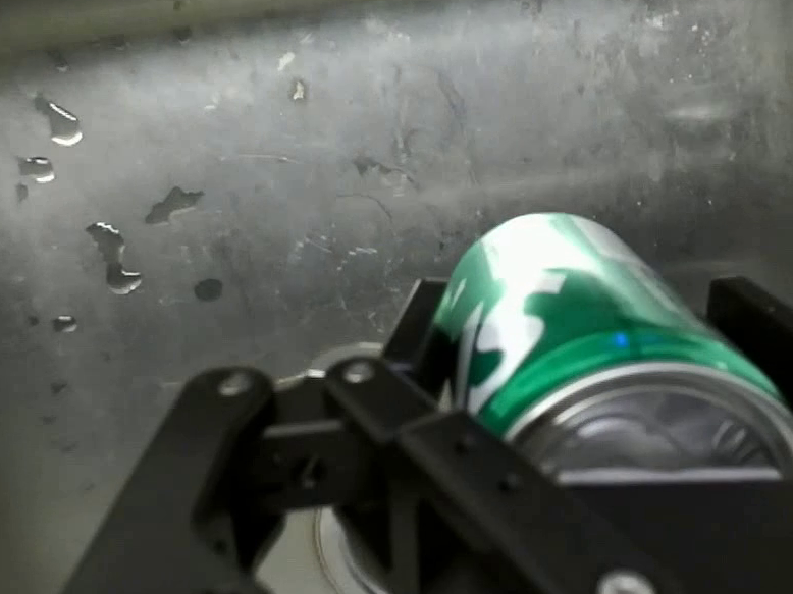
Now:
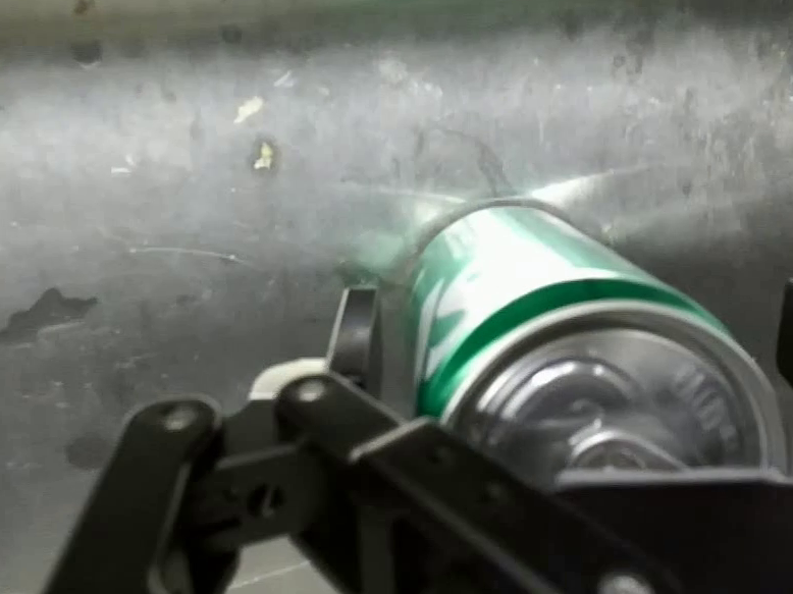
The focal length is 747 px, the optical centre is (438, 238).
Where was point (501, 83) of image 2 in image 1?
[447, 29]
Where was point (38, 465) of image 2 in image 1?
[177, 299]
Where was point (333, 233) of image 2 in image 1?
[347, 137]
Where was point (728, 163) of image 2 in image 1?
[608, 69]
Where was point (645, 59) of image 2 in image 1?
[543, 2]
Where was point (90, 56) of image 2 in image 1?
[184, 35]
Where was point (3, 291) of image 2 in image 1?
[147, 190]
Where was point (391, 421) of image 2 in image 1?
on the gripper
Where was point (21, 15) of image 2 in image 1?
[142, 14]
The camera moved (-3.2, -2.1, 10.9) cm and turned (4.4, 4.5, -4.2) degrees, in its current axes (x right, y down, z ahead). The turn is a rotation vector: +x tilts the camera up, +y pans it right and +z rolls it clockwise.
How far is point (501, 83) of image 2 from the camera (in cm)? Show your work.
Match in image 1: (447, 29)
Lens distortion: small
With the camera's turn undone = (447, 29) rotated by (-4.4, -4.5, 4.2) degrees = (402, 88)
Disparity in x = 402 − 501 = -99 px
Pixels from centre = 402 − 438 = -36 px
Depth = (focal length × move right − pixels from centre × move ahead) ÷ disparity = (747 × (-3.2) − (-36) × 10.9) ÷ (-99) = (-2390.4 − (-392.4)) ÷ (-99) = -1998 ÷ (-99) = 20.2 cm
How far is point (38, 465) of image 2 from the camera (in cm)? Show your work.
Match in image 1: (177, 299)
Lens distortion: small
With the camera's turn undone = (177, 299) rotated by (-4.4, -4.5, 4.2) degrees = (101, 338)
Disparity in y = 338 − 465 = -127 px
Pixels from centre = 338 − 238 = 100 px
Depth = (focal length × move down − pixels from centre × move ahead) ÷ disparity = (747 × (-2.1) − 100 × 10.9) ÷ (-127) = (-1568.7 − 1090) ÷ (-127) = -2658.7 ÷ (-127) = 20.9 cm
